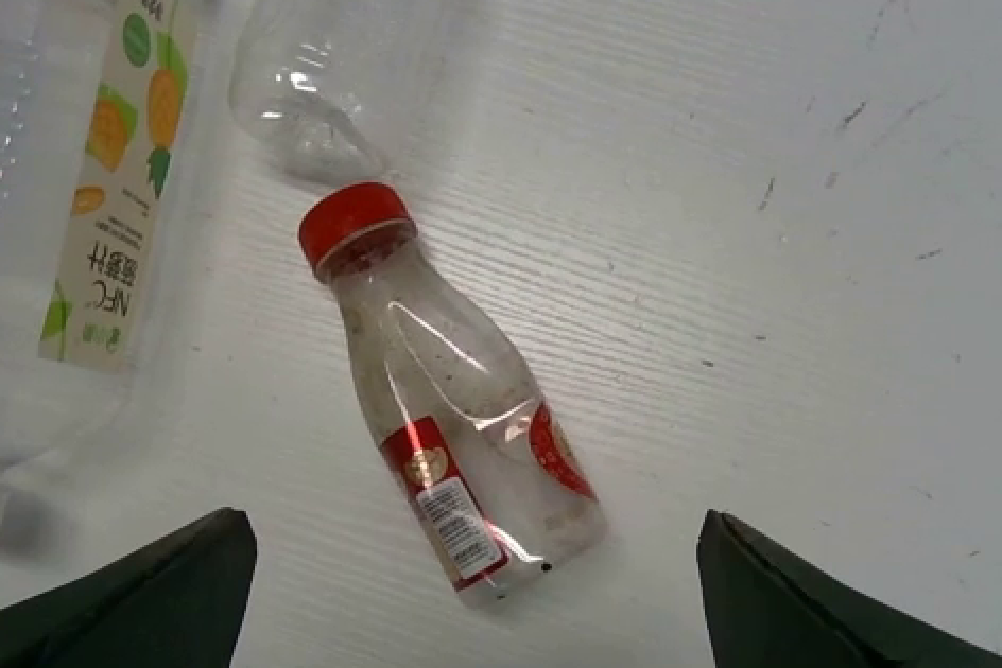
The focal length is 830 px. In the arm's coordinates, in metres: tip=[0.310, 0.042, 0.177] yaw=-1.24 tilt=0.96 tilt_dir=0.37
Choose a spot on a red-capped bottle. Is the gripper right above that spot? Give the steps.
Red-capped bottle: pixel (457, 437)
Spot straight below the gripper: (507, 518)
Offset right in the picture ≈ -0.017 m
Offset up in the picture ≈ 0.026 m
Picture right, in the arm's axes = (cos(yaw), sin(yaw)) = (cos(-1.24), sin(-1.24)) = (0.325, -0.946)
Picture up, in the arm's axes = (-sin(yaw), cos(yaw)) = (0.946, 0.325)
Move = offset right × picture right + offset up × picture up = -0.017 × (0.325, -0.946) + 0.026 × (0.946, 0.325) = (0.019, 0.025) m
New position = tip + move = (0.310, 0.042) + (0.019, 0.025) = (0.329, 0.067) m
Length of the move = √(0.019² + 0.025²) = 0.031 m
Lined up (within 0.02 m)? 0.031 ≥ 0.02, so no
